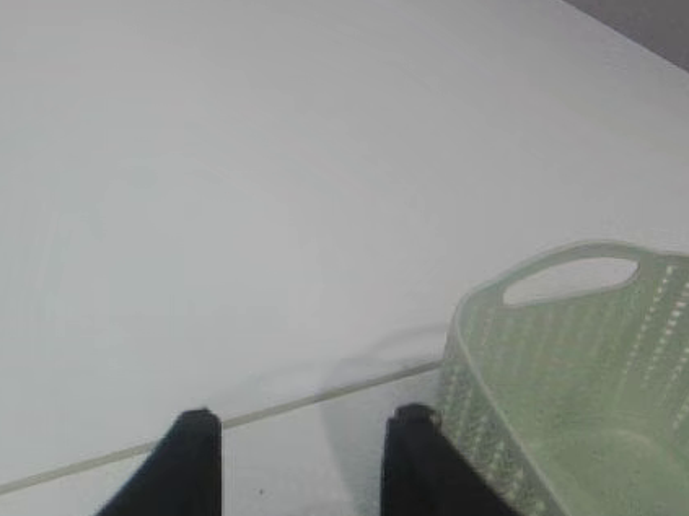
State whether the basket at column 634, row 411 appears left or right of the gripper.
A: left B: right
B: right
How far forward, along the gripper's axis, is the basket at column 634, row 411 from the tips of the jaws?
A: 22.0 centimetres B: 10.7 centimetres
A: 22.0 centimetres
